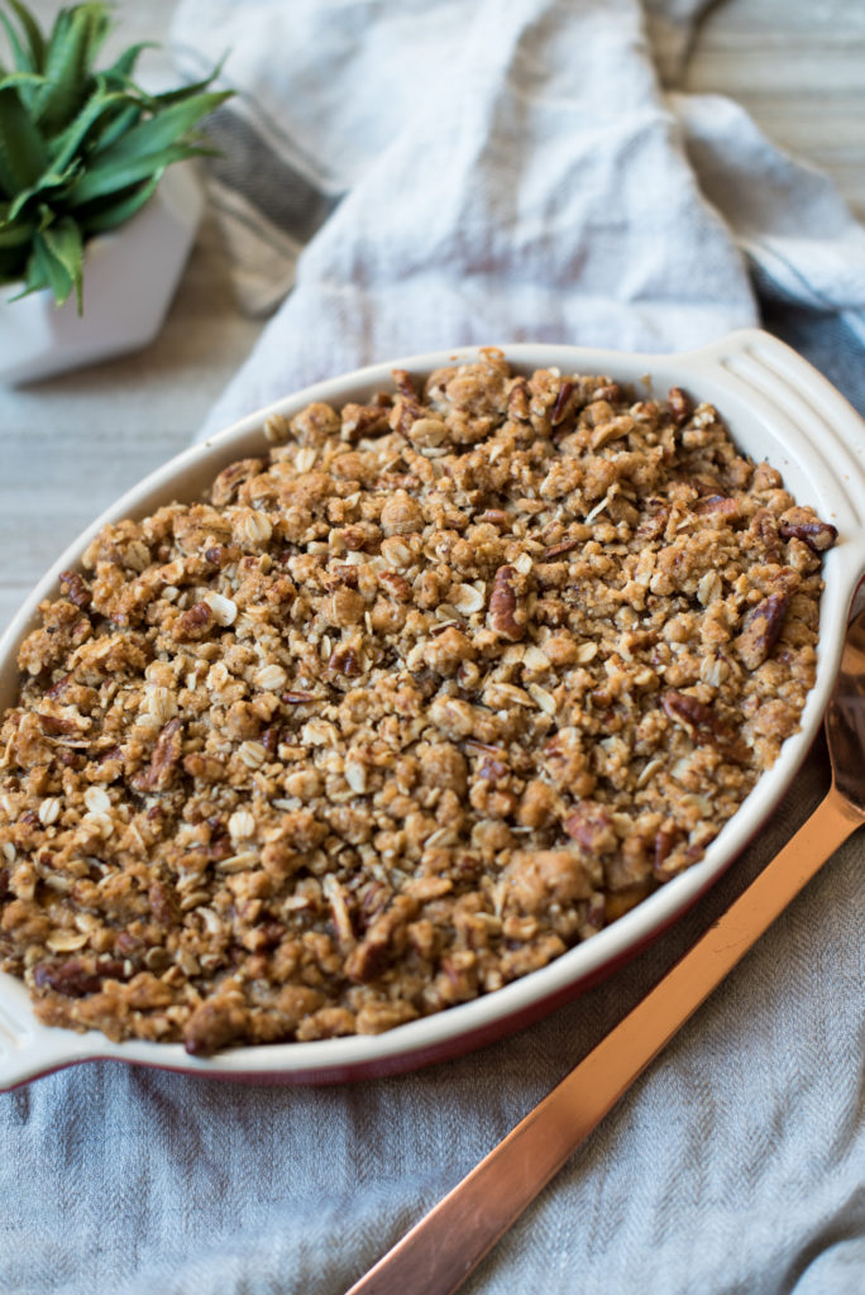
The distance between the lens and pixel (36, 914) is 37.4 centimetres.
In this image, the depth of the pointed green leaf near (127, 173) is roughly 48.3 centimetres.
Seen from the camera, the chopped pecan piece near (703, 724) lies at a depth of 38.1 centimetres.
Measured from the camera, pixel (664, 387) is 43.7 centimetres away.
